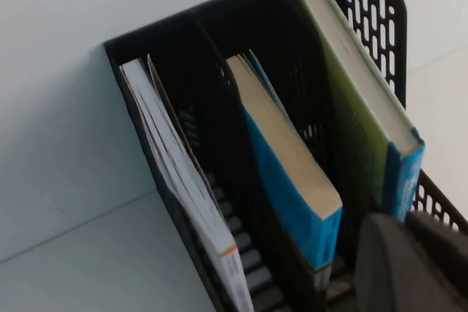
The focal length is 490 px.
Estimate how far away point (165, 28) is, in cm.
43.1
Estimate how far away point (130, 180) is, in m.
0.63
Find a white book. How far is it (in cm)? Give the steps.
Position in the image: (185, 182)
Edge pixels: (174, 195), (205, 178)
Size in pixels = √((205 - 174)² + (195 - 178)²) = 35 px
True size ≈ 2.5 cm
Distance = focal length · true size / size in pixels = 490 · 2.5 / 35 = 35.0 cm
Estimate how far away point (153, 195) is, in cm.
68.5
